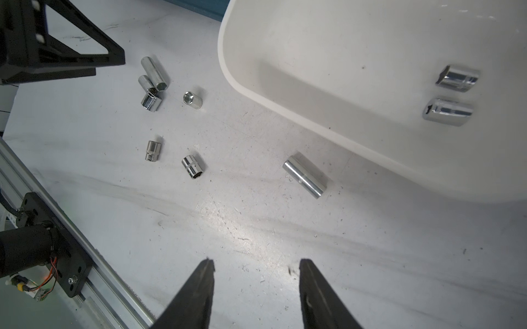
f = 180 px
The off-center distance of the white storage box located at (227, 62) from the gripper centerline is 1.1 in to the left.
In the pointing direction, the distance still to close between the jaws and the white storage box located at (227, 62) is 5.1 in.
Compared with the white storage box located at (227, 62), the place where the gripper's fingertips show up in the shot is lower.
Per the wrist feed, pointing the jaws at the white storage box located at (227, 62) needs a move up.
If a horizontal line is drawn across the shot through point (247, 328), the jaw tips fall above it.
